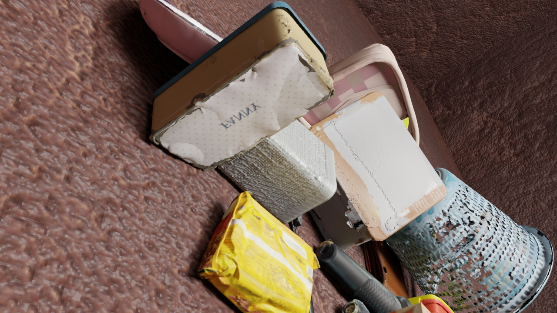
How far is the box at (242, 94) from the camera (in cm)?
37.6
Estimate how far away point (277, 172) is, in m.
0.427
